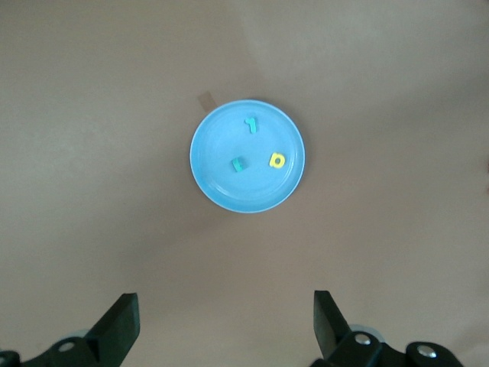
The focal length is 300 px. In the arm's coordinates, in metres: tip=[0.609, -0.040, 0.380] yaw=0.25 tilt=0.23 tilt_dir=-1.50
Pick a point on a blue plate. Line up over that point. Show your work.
Blue plate: pixel (247, 148)
Spot straight below the gripper: (249, 155)
Offset right in the image ≈ -0.003 m
Offset up in the image ≈ 0.011 m
Image right, in the arm's axes = (cos(yaw), sin(yaw)) = (cos(0.25), sin(0.25)) = (0.969, 0.247)
Image up, in the arm's axes = (-sin(yaw), cos(yaw)) = (-0.247, 0.969)
Move = offset right × image right + offset up × image up = -0.003 × (0.969, 0.247) + 0.011 × (-0.247, 0.969) = (-0.006, 0.010) m
Target = tip + move = (0.609, -0.040) + (-0.006, 0.010) = (0.603, -0.030) m
Length of the move = √((-0.006)² + 0.010²) = 0.012 m
Lined up already (within 0.02 m)? 0.012 < 0.02, so yes
